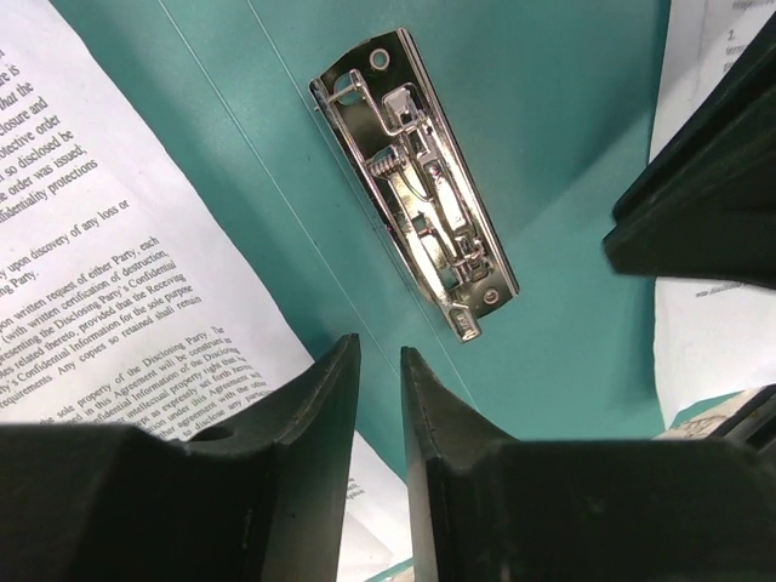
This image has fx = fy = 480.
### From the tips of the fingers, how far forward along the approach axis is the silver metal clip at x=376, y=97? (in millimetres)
About 55 mm

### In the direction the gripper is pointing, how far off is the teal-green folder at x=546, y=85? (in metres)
About 0.068 m

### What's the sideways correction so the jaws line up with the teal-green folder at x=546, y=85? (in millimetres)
56 mm to the right

